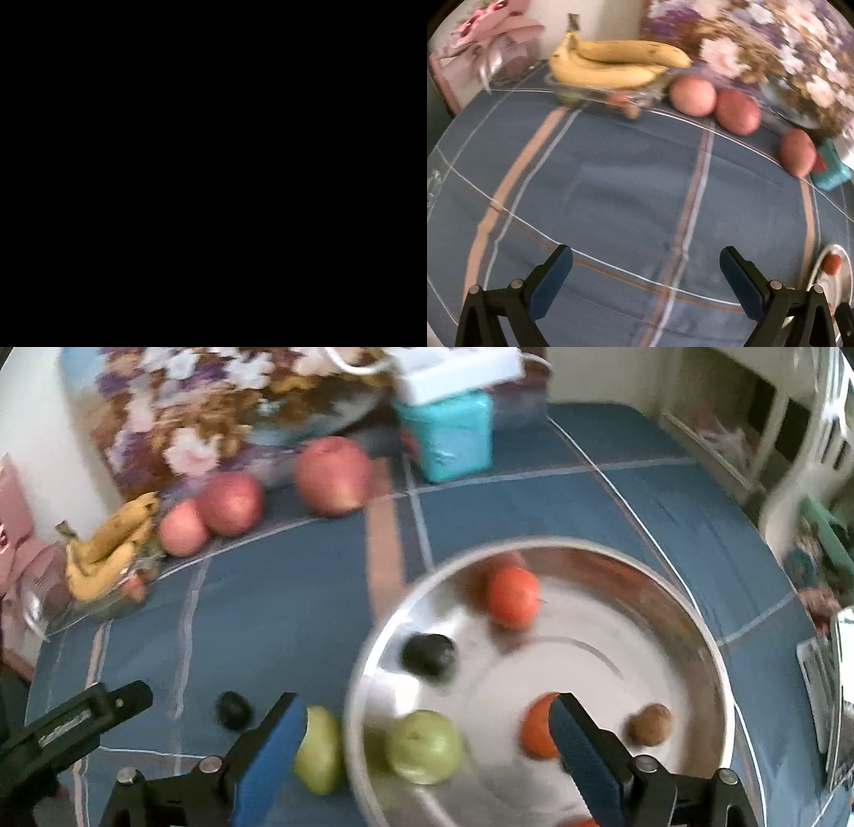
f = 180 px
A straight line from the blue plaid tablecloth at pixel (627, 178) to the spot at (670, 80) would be 0.167 meters long.
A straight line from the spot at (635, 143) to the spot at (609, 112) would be 0.070 meters long.
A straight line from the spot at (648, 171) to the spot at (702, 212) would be 0.076 meters long.
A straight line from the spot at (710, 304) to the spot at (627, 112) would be 0.249 meters long.
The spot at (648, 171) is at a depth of 0.202 meters.
